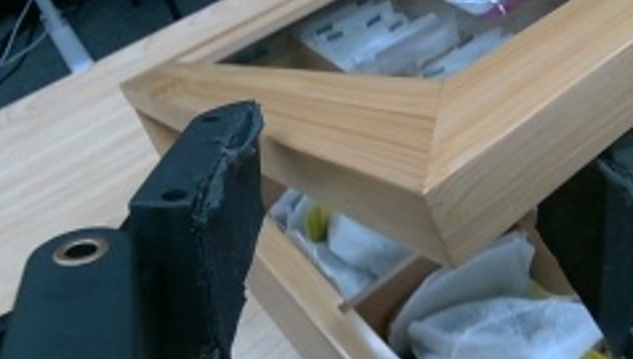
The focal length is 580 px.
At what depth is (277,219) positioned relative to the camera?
212 millimetres

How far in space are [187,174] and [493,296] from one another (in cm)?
13.3

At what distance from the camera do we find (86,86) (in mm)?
429

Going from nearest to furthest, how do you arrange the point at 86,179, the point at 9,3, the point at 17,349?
the point at 17,349, the point at 86,179, the point at 9,3

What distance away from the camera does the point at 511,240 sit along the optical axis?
7.56 inches

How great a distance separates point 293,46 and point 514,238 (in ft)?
0.487

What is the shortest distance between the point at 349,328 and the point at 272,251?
0.131 feet

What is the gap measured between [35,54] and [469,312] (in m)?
1.981

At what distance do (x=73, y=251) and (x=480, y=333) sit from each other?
0.126m

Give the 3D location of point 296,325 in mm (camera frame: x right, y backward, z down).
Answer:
(-7, -212, 53)

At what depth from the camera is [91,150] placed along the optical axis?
374 millimetres

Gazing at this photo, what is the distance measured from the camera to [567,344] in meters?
0.162

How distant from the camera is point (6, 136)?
404mm

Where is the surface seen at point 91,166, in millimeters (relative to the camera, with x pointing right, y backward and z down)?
(-136, -364, -8)

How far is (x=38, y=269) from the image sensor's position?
0.241 ft

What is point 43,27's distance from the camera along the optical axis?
1962 mm

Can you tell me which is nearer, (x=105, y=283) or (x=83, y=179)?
(x=105, y=283)

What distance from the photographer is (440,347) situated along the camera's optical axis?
17.0 cm

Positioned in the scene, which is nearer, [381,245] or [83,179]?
[381,245]

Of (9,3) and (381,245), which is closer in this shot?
(381,245)

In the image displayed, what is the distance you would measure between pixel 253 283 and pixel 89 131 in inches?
7.97

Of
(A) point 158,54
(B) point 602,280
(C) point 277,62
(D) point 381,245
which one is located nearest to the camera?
(B) point 602,280

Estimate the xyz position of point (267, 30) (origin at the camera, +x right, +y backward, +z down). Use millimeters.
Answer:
(-23, -280, -72)
